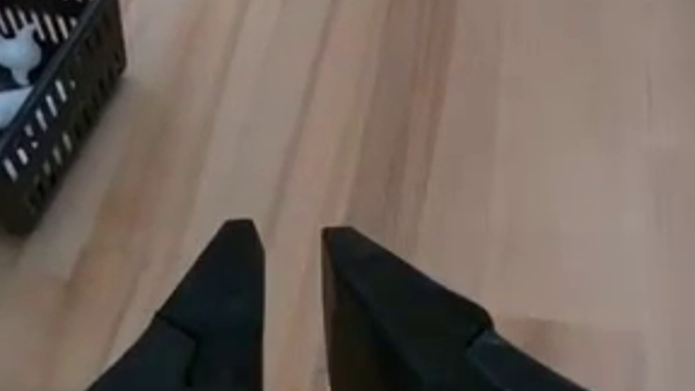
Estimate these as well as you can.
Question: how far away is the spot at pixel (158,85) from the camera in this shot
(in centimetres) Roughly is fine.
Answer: approximately 31 centimetres

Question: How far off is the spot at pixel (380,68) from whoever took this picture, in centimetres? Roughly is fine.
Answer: approximately 30 centimetres

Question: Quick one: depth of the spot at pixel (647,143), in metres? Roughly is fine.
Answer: approximately 0.27 metres

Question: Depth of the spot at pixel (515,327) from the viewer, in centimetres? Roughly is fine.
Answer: approximately 24 centimetres

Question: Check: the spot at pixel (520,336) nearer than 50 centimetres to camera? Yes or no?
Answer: yes

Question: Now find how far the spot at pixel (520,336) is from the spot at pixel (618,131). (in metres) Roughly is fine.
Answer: approximately 0.08 metres

